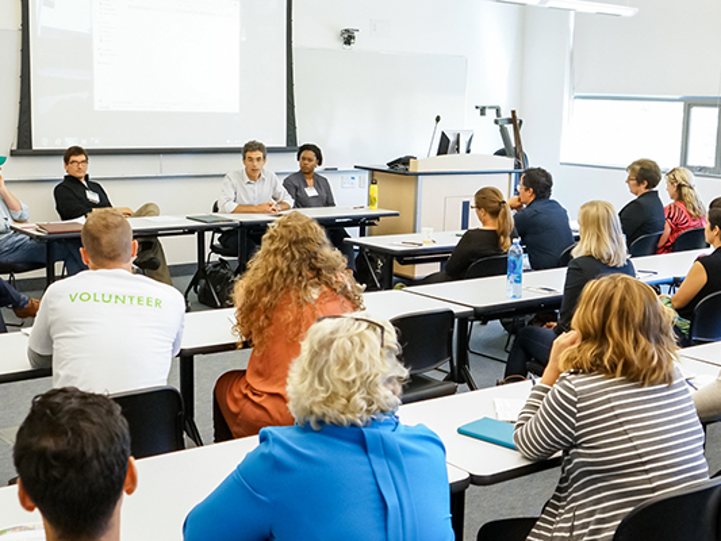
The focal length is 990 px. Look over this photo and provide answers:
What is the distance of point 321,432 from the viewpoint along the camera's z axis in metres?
1.79

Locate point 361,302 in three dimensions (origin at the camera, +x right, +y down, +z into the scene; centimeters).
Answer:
(1, 11, 337)

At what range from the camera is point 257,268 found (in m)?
3.29

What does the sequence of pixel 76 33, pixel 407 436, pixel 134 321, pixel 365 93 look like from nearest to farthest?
pixel 407 436, pixel 134 321, pixel 76 33, pixel 365 93

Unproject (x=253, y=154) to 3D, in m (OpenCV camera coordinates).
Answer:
(-0.84, -0.92, 7.94)

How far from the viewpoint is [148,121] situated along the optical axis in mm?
8452

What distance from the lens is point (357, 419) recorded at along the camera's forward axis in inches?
70.3

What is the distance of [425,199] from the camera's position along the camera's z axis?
8045mm

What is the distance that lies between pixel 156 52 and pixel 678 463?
688 cm

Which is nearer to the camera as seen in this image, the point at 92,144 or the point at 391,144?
the point at 92,144

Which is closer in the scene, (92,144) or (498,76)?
(92,144)

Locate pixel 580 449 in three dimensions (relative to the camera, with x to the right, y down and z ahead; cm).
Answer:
(53, 43, 235)

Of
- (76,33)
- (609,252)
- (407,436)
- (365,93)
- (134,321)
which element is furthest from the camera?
(365,93)

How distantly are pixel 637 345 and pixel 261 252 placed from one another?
1426mm

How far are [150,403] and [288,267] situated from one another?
68cm

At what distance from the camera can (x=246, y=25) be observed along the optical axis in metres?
8.74

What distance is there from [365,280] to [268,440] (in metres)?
5.61

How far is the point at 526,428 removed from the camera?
251 centimetres

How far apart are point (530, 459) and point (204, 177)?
22.1ft

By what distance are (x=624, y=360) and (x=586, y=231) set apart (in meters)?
2.15

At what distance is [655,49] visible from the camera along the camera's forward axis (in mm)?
9653

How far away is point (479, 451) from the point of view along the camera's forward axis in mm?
2647

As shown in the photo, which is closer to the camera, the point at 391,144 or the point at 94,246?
the point at 94,246
